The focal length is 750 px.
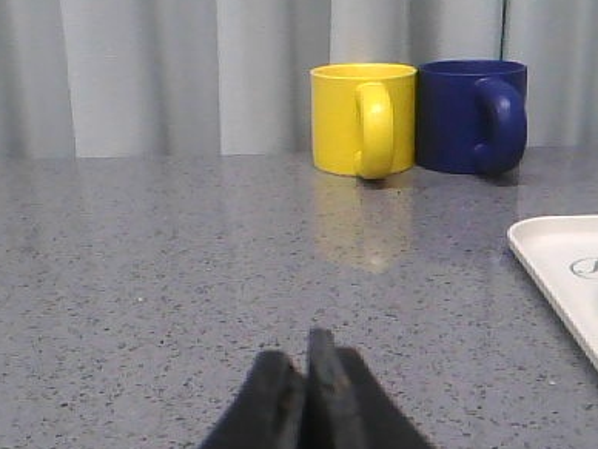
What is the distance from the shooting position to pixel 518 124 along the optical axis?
55.1 cm

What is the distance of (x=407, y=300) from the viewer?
1.273ft

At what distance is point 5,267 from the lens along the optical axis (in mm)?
455

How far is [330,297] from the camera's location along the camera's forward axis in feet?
1.297

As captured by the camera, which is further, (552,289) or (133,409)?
(552,289)

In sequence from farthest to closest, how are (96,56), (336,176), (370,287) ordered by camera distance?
1. (96,56)
2. (336,176)
3. (370,287)

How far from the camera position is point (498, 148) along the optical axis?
56.6 centimetres

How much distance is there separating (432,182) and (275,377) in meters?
0.502

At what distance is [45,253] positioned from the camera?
0.475m

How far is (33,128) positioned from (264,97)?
22.7 cm

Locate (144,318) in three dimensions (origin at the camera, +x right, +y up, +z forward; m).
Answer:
(-0.078, -0.047, 0.381)

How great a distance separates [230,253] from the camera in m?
0.462

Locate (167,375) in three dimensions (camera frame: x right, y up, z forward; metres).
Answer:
(-0.057, -0.065, 0.326)

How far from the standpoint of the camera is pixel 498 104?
1.833 ft

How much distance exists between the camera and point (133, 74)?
696 mm

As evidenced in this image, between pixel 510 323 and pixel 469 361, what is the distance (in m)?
0.045

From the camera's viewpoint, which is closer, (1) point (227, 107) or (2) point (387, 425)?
(2) point (387, 425)

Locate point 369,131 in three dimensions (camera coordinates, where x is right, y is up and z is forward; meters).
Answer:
(0.052, 0.069, 0.563)

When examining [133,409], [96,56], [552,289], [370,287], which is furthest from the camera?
[96,56]

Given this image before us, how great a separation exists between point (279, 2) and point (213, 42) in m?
0.073

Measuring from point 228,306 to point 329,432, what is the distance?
11.77 inches

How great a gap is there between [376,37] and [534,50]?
0.139 meters

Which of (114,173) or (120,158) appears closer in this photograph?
(114,173)
